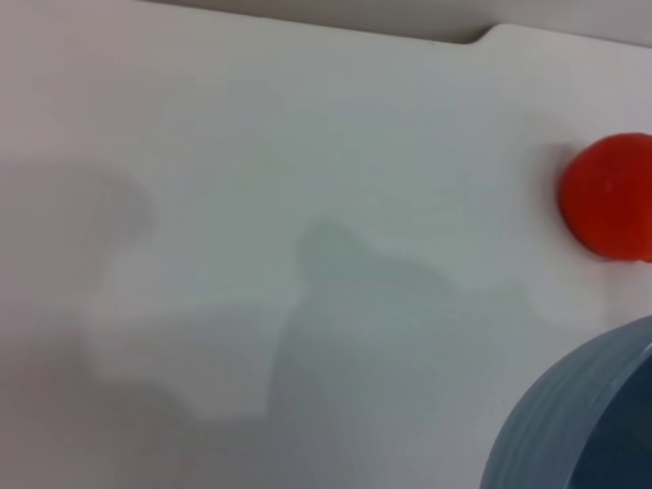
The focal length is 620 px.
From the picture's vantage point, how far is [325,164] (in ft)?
1.042

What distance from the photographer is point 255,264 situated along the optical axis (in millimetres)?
276

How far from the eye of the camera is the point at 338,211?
12.22 inches

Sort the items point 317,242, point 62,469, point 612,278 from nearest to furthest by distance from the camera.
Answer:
point 62,469, point 317,242, point 612,278

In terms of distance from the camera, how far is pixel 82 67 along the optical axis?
271mm

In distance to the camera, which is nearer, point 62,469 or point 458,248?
point 62,469

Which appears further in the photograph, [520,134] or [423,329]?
[520,134]

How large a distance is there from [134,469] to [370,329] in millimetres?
121

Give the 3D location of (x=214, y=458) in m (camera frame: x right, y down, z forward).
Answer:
(-0.039, 0.080, 0.236)

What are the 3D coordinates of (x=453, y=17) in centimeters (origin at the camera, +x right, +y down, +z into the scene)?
(9.2, -15.8, 42.9)

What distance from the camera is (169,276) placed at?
0.833 feet

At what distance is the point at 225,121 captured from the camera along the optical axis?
29.7 centimetres

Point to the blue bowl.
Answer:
[581, 418]

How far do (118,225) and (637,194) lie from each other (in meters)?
0.287

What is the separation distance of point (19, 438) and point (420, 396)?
0.556ft

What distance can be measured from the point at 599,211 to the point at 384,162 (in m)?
0.138

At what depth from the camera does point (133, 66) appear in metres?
0.284

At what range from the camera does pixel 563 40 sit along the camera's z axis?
0.485 metres
